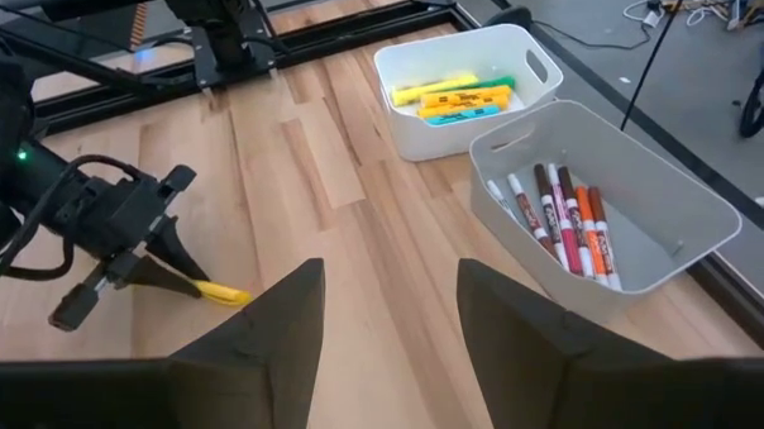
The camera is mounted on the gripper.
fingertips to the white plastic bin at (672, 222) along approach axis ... 251 millimeters
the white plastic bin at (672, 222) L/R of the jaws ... Right
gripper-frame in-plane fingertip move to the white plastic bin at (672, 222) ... Right by 281 millimeters; down by 90 millimeters
